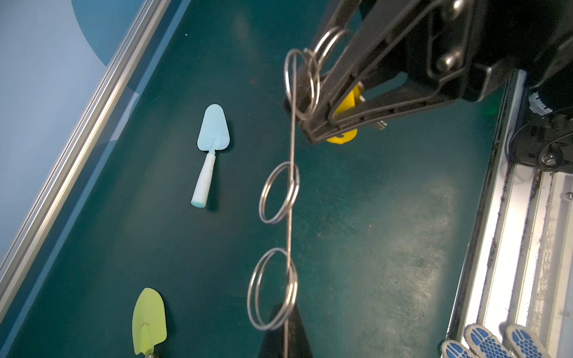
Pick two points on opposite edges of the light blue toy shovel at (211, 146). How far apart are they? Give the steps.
Real size ≈ 18.9 cm
Edges: (196, 206), (222, 108)
Apparent size = √((222 − 196)² + (206 − 108)²) = 101 px
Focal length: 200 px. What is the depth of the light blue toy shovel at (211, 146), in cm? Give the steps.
Distance = focal length × real size ÷ apparent size = 200 × 18.9 ÷ 101 = 37.4 cm
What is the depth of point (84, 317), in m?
0.39
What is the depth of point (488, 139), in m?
0.30
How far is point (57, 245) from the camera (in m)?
0.43
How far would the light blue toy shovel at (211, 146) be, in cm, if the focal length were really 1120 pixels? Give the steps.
Distance = focal length × real size ÷ apparent size = 1120 × 18.9 ÷ 101 = 209.6 cm
